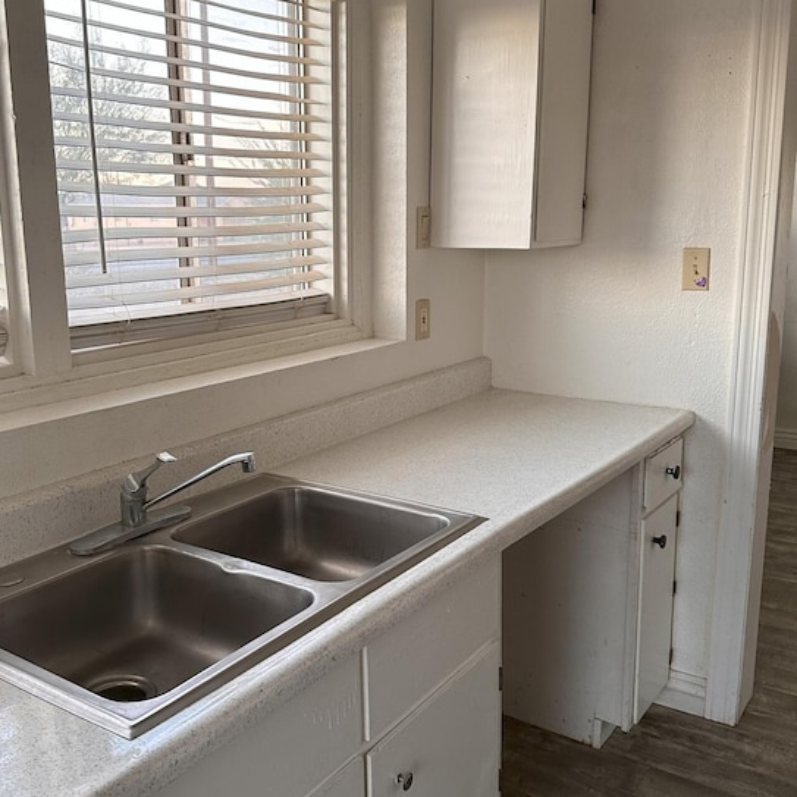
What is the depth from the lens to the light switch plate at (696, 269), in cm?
238.7
